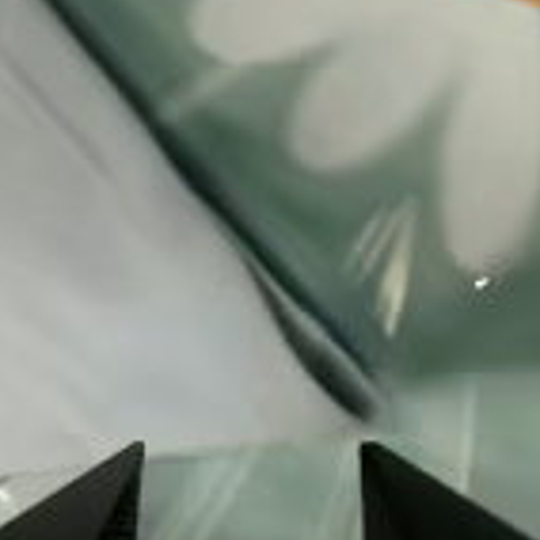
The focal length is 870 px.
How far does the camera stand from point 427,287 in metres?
0.172

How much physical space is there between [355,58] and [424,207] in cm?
3.1

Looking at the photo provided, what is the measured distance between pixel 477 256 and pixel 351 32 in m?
0.048

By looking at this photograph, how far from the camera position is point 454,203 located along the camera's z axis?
0.156m

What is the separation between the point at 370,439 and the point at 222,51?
10.3 cm

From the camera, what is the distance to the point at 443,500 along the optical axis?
0.523 feet

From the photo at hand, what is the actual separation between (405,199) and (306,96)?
1.02 inches

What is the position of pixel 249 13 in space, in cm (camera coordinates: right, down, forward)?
(-0.4, -4.3, 14.8)

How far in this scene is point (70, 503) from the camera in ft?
0.503

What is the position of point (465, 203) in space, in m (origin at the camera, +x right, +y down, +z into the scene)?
(0.034, -0.012, 0.154)

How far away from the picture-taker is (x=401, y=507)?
6.38 inches

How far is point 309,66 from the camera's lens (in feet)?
0.492

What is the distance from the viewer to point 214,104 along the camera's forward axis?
165 mm

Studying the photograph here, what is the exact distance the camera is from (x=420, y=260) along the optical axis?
0.168 m

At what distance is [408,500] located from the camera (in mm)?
161

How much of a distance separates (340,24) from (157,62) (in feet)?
0.129

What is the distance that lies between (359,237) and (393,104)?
32 mm

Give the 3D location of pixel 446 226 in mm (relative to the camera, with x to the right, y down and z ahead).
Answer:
(32, -8, 160)
